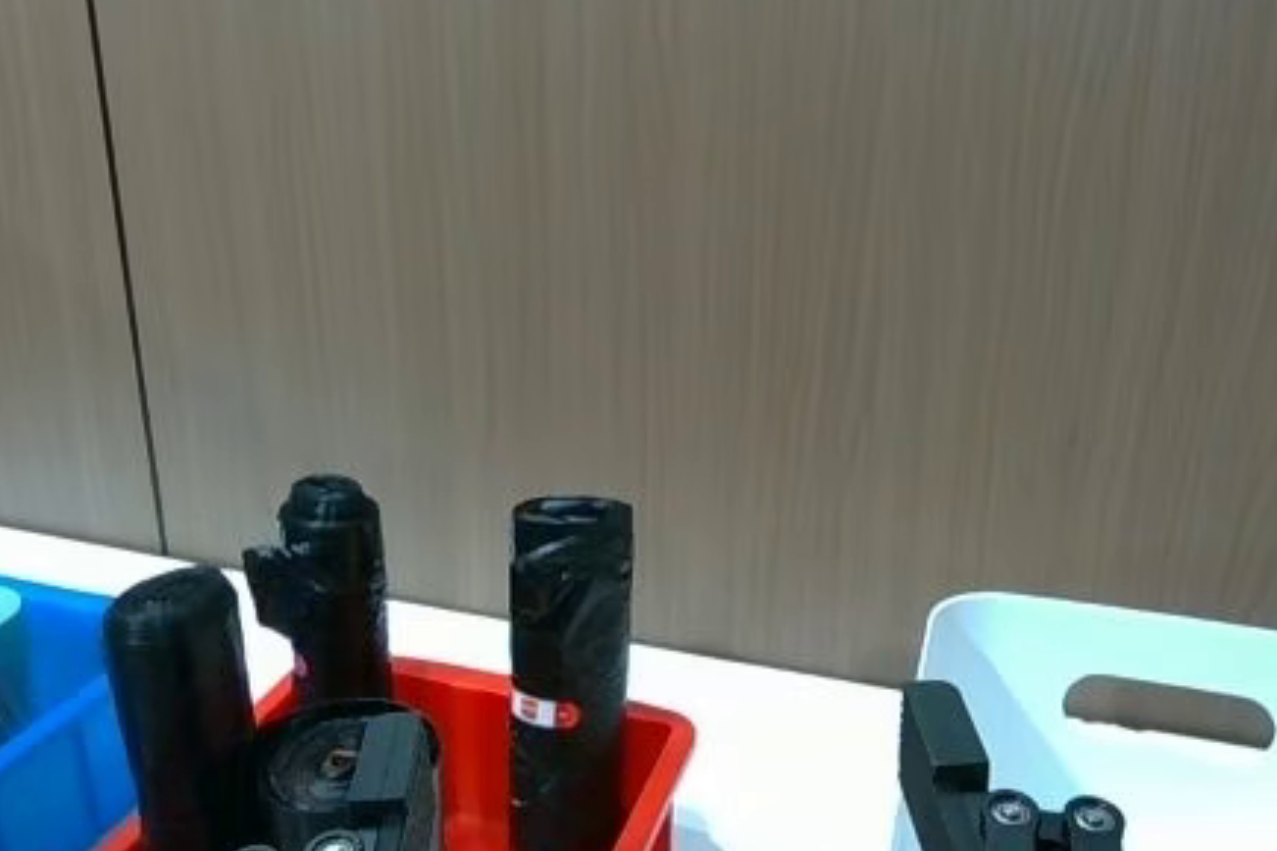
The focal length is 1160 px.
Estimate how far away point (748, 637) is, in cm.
63.5
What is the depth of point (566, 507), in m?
0.435
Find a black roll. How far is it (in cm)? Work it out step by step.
Pixel: (569, 575)
Endpoints: (513, 708), (622, 708)
Apparent size = 622 - 513 = 109 px
True size ≈ 4.1 cm
Depth = focal length * true size / apparent size = 1160 * 4.1 / 109 = 43.6 cm
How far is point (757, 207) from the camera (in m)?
0.562
